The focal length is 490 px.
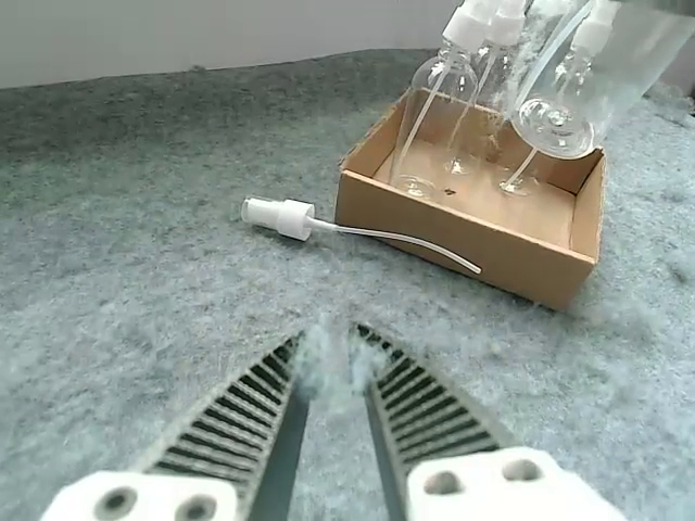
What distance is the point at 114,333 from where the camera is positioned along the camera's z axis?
24.0cm

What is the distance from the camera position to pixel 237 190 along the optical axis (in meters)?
0.335

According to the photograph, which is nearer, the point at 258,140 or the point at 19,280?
the point at 19,280

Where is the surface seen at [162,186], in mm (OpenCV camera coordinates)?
(-124, -49, 328)

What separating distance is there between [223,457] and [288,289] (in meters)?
0.189

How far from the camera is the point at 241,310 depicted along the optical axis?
26.1 centimetres

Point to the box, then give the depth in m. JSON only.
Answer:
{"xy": [479, 252], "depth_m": 0.285}

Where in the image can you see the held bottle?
(559, 114)

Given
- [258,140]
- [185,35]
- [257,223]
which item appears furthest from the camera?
[185,35]

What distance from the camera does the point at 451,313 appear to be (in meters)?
0.280

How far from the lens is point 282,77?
1.540 feet

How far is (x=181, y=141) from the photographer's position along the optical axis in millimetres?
370

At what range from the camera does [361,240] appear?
31.5 cm

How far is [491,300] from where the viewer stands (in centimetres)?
29.3

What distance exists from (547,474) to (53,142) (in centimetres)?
37.7

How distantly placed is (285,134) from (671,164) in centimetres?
35.7

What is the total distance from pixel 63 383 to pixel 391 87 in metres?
0.392

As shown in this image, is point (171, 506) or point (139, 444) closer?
point (171, 506)

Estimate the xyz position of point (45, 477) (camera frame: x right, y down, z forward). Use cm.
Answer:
(-11.7, 8.4, 18.9)
